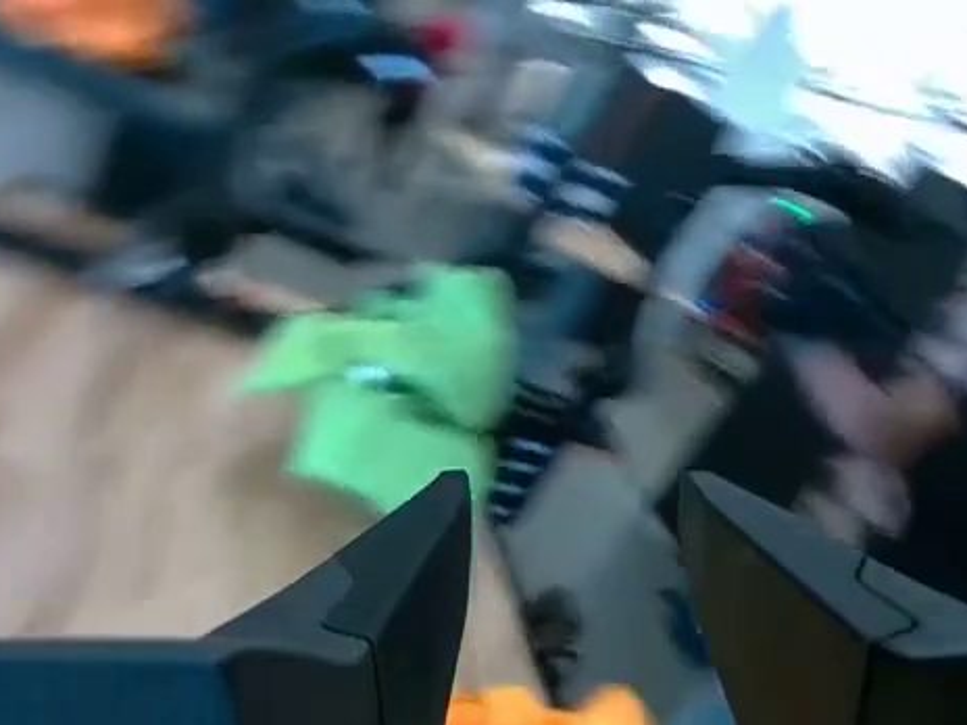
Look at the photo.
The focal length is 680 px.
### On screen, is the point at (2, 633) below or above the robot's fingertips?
In the picture, the point at (2, 633) is below the robot's fingertips.

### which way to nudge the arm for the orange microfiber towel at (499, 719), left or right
It's left for the orange microfiber towel at (499, 719).

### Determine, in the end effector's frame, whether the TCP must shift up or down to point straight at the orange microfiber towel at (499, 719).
It's down.

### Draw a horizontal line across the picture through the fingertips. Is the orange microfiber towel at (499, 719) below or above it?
In the picture, the orange microfiber towel at (499, 719) is below the fingertips.

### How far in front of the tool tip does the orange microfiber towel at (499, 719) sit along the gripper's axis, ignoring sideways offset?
Around 0.208 m forward.

